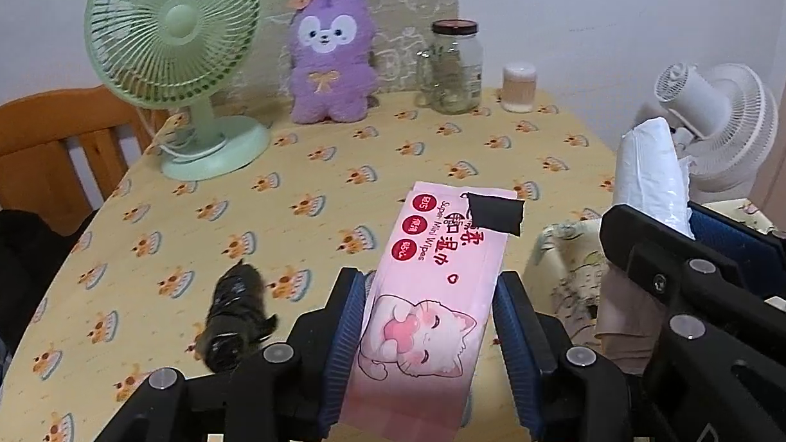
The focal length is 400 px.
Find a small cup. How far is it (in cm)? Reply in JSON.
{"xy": [518, 88], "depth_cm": 60.8}
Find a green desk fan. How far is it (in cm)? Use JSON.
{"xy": [177, 36], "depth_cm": 33.1}
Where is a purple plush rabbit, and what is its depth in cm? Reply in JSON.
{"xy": [331, 56], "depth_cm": 55.0}
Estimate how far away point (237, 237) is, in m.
0.365
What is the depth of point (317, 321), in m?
0.092
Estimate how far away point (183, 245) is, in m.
0.350
